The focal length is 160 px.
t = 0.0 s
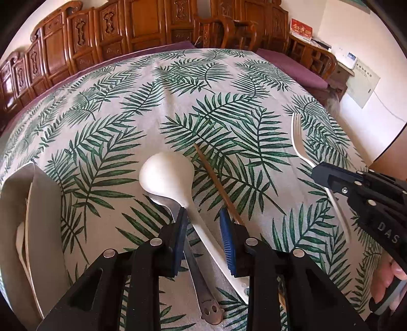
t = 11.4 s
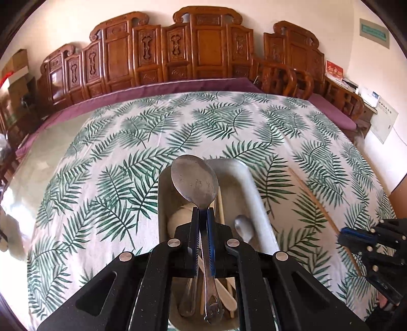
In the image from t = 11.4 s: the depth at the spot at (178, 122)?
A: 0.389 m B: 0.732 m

A

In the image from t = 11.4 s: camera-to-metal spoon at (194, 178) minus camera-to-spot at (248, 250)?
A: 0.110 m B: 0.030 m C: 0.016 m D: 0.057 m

D

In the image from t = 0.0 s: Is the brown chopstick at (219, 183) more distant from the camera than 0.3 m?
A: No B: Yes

A

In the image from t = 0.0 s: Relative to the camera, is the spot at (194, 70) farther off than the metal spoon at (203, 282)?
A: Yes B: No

A

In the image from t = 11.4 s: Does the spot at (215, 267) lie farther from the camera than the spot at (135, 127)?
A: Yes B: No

B

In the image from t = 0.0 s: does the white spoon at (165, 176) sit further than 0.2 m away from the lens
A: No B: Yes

A

